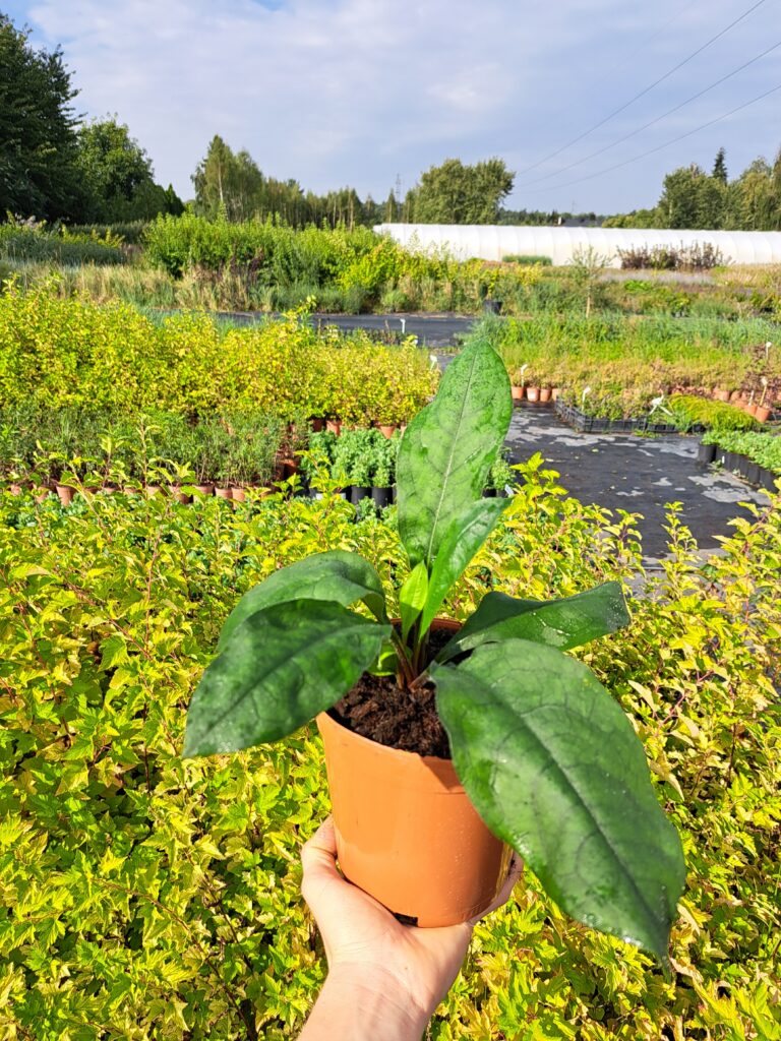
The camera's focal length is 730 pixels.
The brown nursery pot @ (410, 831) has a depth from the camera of 20 in.
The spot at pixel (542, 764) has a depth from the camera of 15 in.
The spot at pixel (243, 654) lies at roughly 15 in from the camera.
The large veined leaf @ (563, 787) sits 15 in from the camera.
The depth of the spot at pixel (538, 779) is 15 in.
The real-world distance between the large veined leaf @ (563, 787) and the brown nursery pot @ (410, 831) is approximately 7 in.
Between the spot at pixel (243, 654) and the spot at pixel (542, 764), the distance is 7 in.
